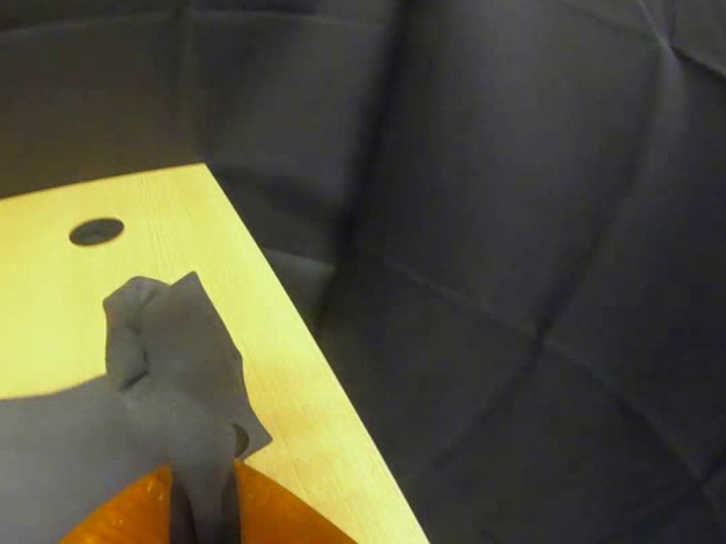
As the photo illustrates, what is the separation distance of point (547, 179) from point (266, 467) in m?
0.348

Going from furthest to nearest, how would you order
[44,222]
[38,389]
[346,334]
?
[346,334]
[44,222]
[38,389]

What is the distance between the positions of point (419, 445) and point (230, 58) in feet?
1.846

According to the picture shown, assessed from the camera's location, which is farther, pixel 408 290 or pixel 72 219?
pixel 408 290

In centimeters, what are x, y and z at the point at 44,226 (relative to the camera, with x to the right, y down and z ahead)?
(-30.7, -5.5, 34.0)

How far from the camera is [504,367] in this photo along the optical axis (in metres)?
0.442

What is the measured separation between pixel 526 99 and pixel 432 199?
0.511ft

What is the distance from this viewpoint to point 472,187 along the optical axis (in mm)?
417

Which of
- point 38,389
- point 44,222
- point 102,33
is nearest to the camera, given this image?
point 38,389

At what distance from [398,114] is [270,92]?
148mm

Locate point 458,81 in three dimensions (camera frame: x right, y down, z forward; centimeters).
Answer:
(11.2, -20.7, 39.4)

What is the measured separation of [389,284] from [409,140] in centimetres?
18.5

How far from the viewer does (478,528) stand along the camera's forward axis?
47.2 centimetres

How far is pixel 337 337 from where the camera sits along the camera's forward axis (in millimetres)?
585

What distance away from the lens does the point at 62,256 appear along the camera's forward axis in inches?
12.04

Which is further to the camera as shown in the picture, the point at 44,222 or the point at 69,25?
the point at 44,222

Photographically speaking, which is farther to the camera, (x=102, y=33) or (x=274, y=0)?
(x=274, y=0)

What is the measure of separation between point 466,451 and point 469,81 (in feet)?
1.472

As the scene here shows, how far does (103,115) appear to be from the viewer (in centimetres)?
37.9

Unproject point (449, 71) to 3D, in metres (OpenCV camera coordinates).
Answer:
(0.106, -0.222, 0.397)

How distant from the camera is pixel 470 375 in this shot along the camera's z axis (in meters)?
0.467

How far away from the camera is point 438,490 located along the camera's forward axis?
50.6 centimetres

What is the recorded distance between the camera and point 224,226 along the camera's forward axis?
0.384 metres
